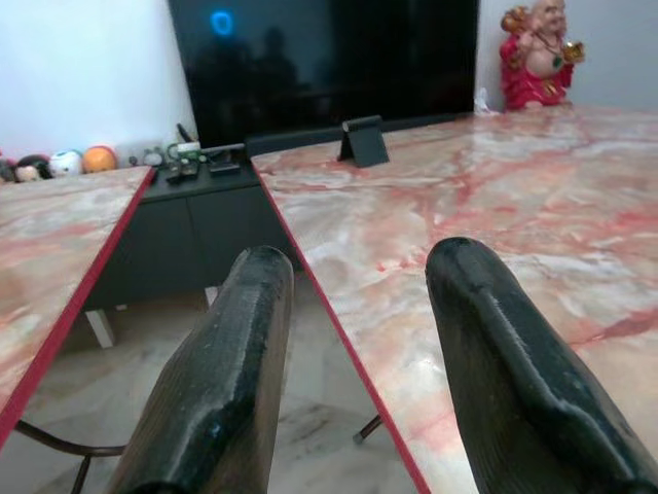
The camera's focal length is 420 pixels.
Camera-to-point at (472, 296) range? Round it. 8 cm
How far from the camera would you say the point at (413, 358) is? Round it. 29 cm
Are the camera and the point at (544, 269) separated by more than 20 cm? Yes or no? Yes
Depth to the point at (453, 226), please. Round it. 48 cm
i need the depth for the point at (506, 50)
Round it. 155 cm
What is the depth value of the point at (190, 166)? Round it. 143 cm
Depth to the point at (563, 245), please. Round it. 41 cm
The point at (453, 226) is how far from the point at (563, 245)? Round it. 11 cm
